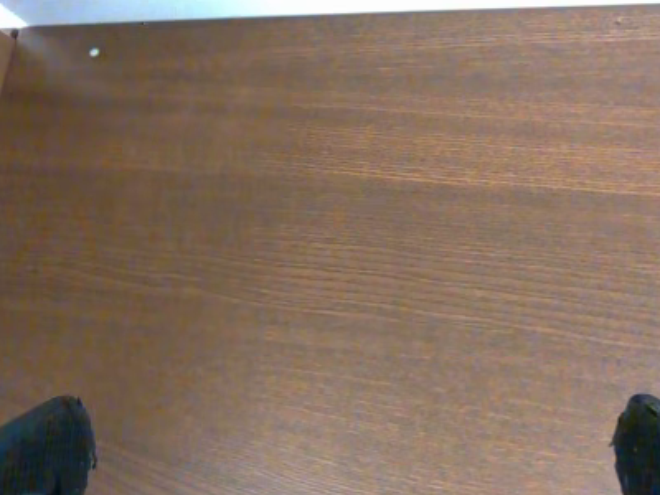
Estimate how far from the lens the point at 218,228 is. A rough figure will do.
45 cm
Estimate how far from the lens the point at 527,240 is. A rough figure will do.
37 cm
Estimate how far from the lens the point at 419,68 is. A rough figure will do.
42 cm
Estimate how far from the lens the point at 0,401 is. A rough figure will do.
47 cm
